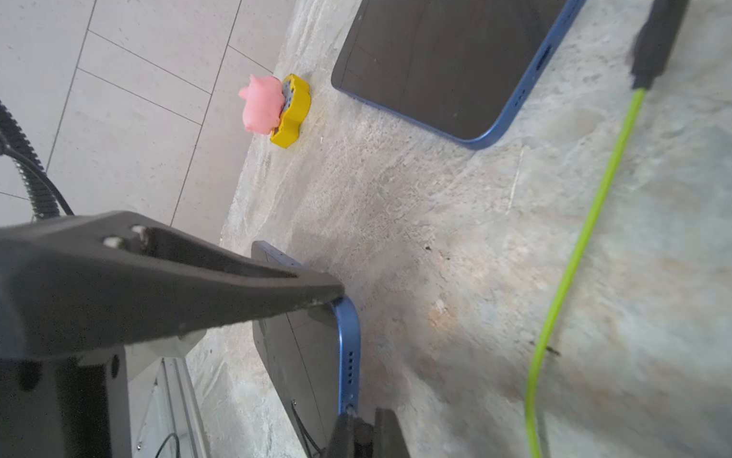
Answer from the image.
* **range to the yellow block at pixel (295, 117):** 10.8in
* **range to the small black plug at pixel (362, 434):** 3.2in
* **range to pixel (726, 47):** 3.3in
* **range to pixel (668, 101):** 3.5in
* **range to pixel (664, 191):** 3.4in
